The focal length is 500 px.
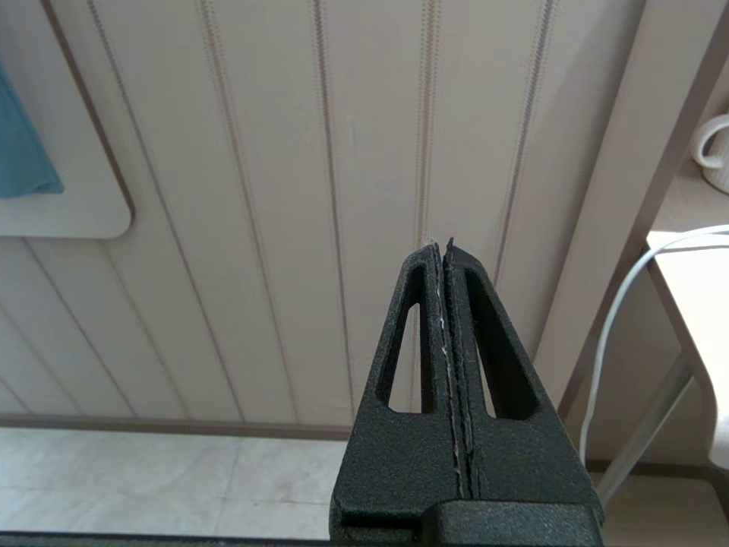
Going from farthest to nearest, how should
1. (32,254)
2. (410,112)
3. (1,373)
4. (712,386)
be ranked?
(1,373), (32,254), (410,112), (712,386)

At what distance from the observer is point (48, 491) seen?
1.032 meters

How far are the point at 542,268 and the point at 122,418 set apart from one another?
0.898 metres

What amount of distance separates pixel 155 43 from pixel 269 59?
4.48 inches

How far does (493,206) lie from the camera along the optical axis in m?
0.592

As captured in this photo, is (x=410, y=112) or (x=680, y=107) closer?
(x=680, y=107)

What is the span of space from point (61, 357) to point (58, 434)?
30.8 centimetres

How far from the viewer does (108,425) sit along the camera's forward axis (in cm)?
107.9

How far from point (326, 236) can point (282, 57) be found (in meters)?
0.228

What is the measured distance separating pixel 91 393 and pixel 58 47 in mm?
697

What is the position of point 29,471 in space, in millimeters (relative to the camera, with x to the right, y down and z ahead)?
(-695, 413, 1057)

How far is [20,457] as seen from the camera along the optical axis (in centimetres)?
107.5

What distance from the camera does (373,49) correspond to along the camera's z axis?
485 mm

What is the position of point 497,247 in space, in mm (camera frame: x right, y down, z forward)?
(172, -34, 634)

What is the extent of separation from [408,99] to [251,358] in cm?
53.7

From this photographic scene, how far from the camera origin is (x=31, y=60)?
512 mm

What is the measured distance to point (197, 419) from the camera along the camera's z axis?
1.035 m

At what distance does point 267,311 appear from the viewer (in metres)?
0.770

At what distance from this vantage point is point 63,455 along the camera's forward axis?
1.073m

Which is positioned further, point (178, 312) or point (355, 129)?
point (178, 312)

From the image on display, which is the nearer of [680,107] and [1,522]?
[680,107]

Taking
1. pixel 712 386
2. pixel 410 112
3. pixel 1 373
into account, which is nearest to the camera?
pixel 712 386

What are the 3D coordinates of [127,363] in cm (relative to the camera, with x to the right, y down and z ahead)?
(-41.9, 16.0, 89.8)
